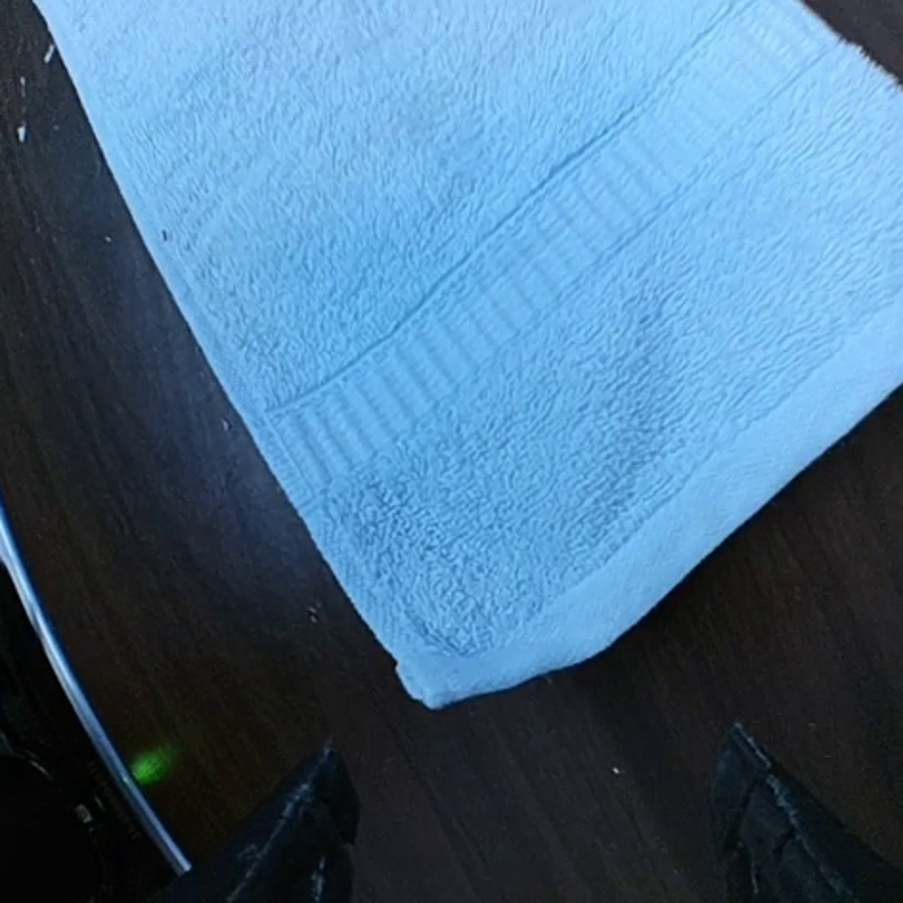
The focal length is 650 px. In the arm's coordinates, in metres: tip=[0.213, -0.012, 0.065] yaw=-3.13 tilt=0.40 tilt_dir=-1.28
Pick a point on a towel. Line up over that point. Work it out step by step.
Towel: at (538, 266)
Where the gripper would land: (559, 673)
Error right in the picture ≈ -0.004 m
Error up in the picture ≈ 0.092 m
Picture right, in the arm's axes = (cos(yaw), sin(yaw)) = (cos(-3.13), sin(-3.13)) = (-1.000, -0.012)
Picture up, in the arm's axes = (-sin(yaw), cos(yaw)) = (0.012, -1.000)
Move = error right × picture right + error up × picture up = -0.004 × (-1.000, -0.012) + 0.092 × (0.012, -1.000) = (0.005, -0.092) m
Target = tip + move = (0.213, -0.012) + (0.005, -0.092) = (0.218, -0.104) m
Length of the move = √(0.005² + (-0.092)²) = 0.092 m
Already lined up (within 0.02 m)? 0.092 ≥ 0.02, so no
